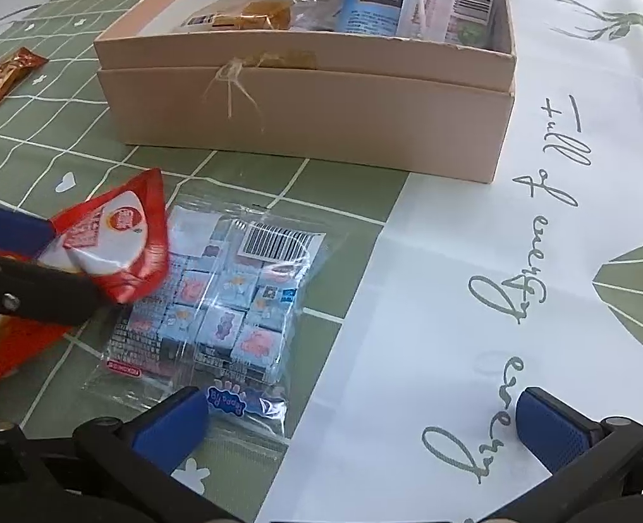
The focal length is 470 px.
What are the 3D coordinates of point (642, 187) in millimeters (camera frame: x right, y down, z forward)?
(159, -39, 194)

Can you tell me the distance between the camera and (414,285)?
0.571 feet

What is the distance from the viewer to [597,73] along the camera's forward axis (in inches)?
10.21

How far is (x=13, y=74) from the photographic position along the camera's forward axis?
31.7 cm

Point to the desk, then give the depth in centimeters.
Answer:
(576, 207), 19.1 centimeters

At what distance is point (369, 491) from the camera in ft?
0.433

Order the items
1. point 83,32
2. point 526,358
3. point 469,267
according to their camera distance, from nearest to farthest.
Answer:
point 526,358 < point 469,267 < point 83,32

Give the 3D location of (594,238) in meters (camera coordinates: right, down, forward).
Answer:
(0.117, -0.011, 0.180)

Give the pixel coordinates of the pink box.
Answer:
[317,120]

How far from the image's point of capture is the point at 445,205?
19.8 cm

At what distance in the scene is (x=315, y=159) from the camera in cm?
22.1

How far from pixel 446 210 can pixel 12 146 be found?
27.8 centimetres

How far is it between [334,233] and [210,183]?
2.66 inches

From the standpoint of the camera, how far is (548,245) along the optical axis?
180 millimetres

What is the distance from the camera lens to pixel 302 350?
162 millimetres

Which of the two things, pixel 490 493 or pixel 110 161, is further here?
pixel 110 161

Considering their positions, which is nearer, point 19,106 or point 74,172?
point 74,172

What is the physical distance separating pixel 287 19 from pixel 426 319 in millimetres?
200

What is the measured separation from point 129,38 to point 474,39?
164mm
